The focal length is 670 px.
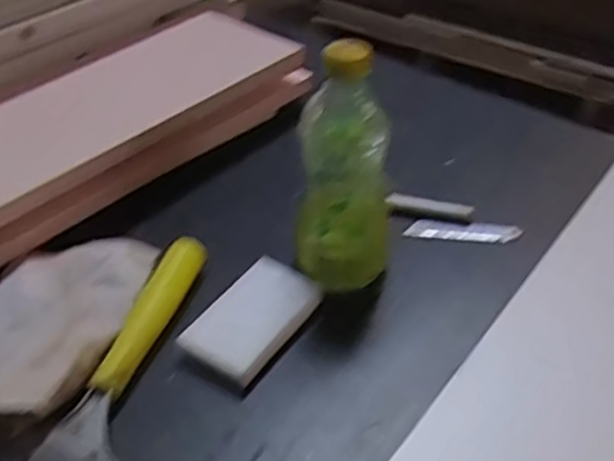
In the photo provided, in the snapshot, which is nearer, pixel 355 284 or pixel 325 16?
pixel 355 284

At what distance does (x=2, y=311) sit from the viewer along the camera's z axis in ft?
1.699

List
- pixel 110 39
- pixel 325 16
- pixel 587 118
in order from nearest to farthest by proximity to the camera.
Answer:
pixel 110 39 → pixel 587 118 → pixel 325 16

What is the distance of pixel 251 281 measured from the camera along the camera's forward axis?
514 millimetres

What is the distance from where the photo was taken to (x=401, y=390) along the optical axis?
18.96 inches

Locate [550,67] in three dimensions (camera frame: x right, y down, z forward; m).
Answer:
(0.846, -0.565, 2.306)

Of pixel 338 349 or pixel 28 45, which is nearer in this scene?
pixel 338 349

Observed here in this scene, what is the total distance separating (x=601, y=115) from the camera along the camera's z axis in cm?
231.1

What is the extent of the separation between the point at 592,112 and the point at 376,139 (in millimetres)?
2120

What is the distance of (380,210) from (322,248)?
0.185ft

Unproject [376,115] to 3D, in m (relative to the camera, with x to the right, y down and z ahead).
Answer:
(0.049, -0.081, 0.475)

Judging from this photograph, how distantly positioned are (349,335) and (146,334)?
0.502ft

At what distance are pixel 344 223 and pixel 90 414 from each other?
0.213 meters

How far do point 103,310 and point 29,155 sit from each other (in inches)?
20.74

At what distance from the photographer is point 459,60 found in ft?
7.992

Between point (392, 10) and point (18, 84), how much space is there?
2113 mm

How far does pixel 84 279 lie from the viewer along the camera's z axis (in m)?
0.529

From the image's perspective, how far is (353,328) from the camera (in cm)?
53.0

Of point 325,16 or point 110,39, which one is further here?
point 325,16

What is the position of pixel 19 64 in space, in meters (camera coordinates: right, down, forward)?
(-0.273, -0.157, 0.655)

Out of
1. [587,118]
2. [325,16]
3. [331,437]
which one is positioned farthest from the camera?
[325,16]

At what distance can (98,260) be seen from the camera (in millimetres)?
547

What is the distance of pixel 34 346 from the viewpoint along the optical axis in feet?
1.570
